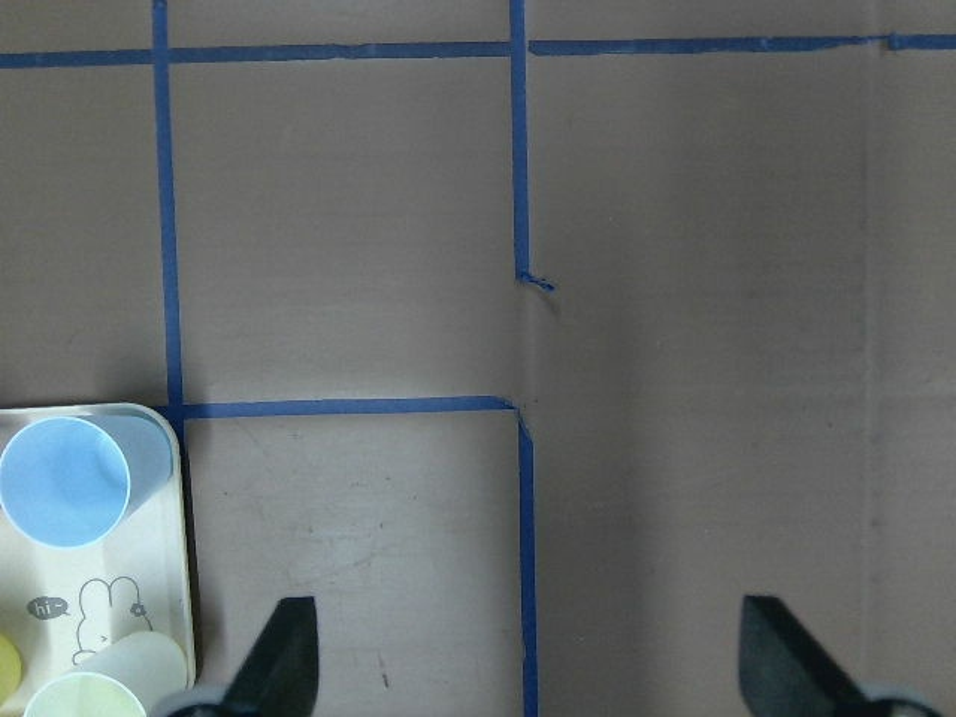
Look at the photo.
How far left/right must the TCP travel to sit in line with the blue cup at (x=75, y=474)? Roughly is fine.

281 mm to the left or so.

Still short of the blue cup at (x=75, y=474) after the jaws advance 480 mm straight ahead? True or false?

False.

